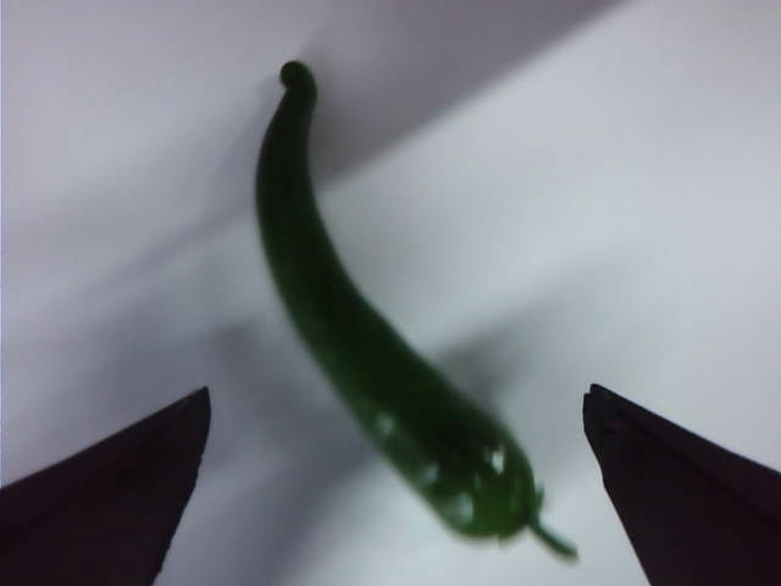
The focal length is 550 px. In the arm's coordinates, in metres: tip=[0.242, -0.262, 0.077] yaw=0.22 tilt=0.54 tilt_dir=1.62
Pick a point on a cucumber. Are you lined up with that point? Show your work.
Cucumber: pixel (380, 354)
Where the gripper would land: (390, 403)
Gap right in the picture: about -0.002 m
Gap up in the picture: about 0.014 m
Picture right, in the arm's axes = (cos(yaw), sin(yaw)) = (cos(0.22), sin(0.22)) = (0.976, 0.218)
Picture up, in the arm's axes = (-sin(yaw), cos(yaw)) = (-0.218, 0.976)
Move = gap right * picture right + gap up * picture up = -0.002 * (0.976, 0.218) + 0.014 * (-0.218, 0.976) = (-0.005, 0.013) m
New position = tip + move = (0.242, -0.262) + (-0.005, 0.013) = (0.237, -0.249) m
Length of the move = sqrt((-0.005)^2 + 0.013^2) = 0.014 m
Lined up (within 0.02 m)? 0.014 < 0.02, so yes
